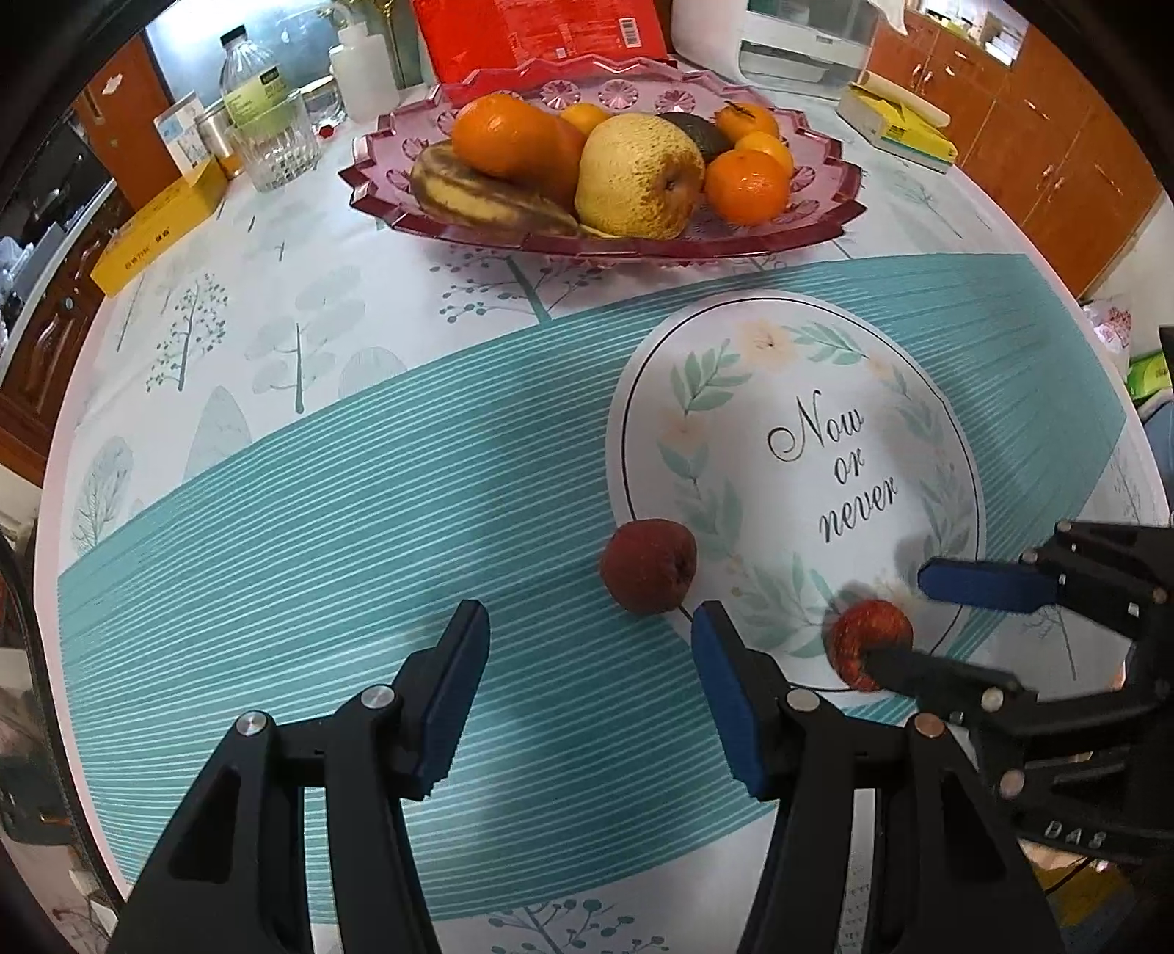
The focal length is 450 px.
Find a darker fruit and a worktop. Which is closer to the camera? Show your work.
Darker fruit: pixel (648, 566), depth ≈ 13.4 cm
Worktop: pixel (309, 412), depth ≈ 18.6 cm
Compare the depths: 13.4 < 18.6
Closer to the camera: darker fruit
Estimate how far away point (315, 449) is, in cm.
17.9
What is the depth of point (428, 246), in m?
0.224
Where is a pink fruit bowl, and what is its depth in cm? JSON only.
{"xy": [822, 213], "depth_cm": 14.8}
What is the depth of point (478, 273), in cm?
21.4
